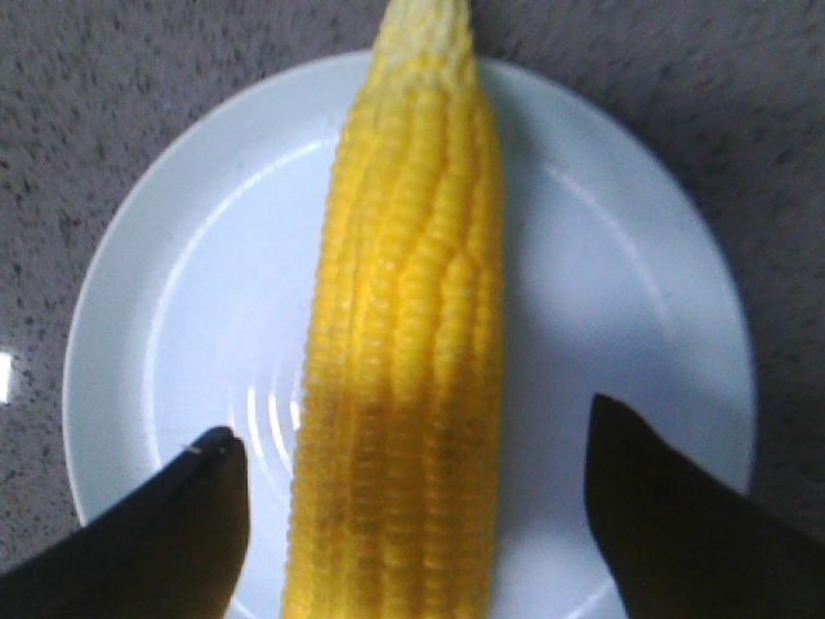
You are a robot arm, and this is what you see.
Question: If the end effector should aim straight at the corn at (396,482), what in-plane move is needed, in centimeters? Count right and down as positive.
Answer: [-0.5, 0.8]

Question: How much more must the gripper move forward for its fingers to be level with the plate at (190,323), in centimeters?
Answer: 7.8

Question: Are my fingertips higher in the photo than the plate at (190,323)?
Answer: no

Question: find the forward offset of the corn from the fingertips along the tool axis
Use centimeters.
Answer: 0.7

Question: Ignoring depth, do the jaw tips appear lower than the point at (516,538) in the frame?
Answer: no

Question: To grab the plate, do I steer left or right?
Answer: left

